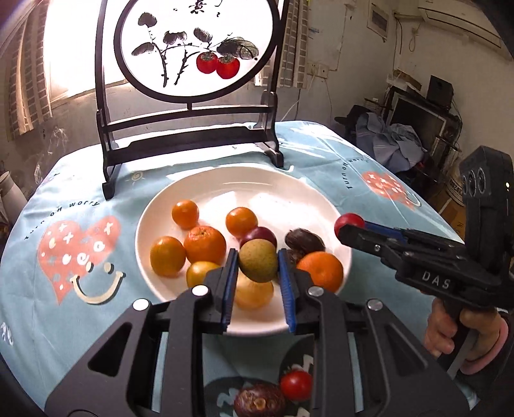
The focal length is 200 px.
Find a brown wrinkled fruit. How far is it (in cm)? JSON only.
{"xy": [303, 241], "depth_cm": 20.7}
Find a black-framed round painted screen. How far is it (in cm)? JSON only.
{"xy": [192, 48], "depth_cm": 25.2}
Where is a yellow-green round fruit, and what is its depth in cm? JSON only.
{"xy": [258, 260], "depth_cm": 11.2}
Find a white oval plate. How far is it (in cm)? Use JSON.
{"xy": [308, 192], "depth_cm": 29.5}
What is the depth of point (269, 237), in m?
0.20
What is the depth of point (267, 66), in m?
0.67
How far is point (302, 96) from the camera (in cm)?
101.9
